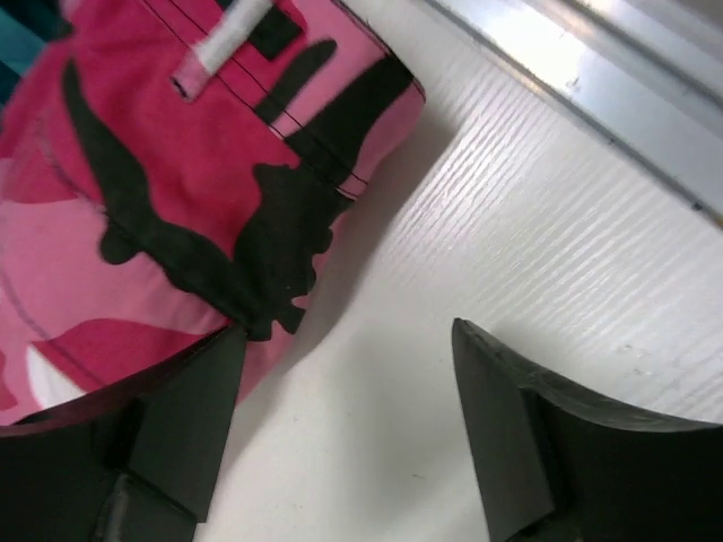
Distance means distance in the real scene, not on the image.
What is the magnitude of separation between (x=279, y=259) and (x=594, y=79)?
13.6 centimetres

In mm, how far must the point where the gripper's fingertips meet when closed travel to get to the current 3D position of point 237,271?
49

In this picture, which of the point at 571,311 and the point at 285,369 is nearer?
the point at 571,311

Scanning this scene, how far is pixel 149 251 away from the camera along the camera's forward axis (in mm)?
159

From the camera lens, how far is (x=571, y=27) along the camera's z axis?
6.68 inches

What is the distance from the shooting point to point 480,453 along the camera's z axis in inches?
4.66

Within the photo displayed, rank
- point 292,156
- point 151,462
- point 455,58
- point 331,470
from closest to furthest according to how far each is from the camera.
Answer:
point 151,462, point 292,156, point 455,58, point 331,470

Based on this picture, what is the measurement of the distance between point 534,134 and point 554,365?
9.0 centimetres

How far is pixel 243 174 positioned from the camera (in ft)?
0.52

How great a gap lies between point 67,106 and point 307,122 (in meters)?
0.09

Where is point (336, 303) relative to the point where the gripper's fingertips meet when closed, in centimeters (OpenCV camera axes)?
(-0.8, -0.6, 6.1)

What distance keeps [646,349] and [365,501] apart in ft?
0.45

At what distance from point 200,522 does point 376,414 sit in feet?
0.34

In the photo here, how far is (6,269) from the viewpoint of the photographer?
0.17 m

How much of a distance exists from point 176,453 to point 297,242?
8.7 centimetres

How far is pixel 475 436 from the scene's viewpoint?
0.12 meters

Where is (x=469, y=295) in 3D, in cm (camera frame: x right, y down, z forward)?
(4.4, 0.9, 18.4)

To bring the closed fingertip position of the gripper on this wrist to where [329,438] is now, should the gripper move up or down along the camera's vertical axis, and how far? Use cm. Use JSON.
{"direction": "down", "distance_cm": 6.0}

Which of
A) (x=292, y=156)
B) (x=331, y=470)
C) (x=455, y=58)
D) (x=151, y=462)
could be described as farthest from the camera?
(x=331, y=470)

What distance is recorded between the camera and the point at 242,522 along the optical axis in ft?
0.78

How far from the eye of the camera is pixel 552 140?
6.69 inches

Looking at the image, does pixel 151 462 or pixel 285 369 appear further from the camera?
pixel 285 369

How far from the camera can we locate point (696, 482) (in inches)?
1.80

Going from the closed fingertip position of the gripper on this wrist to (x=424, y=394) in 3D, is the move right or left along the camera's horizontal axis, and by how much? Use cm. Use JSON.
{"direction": "right", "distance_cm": 3.1}

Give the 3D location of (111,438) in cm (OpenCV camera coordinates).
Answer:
(-4.1, 2.7, 7.2)

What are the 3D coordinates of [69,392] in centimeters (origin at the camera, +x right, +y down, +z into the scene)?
(-11.8, 4.7, 17.7)

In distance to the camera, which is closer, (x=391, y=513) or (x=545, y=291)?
(x=545, y=291)
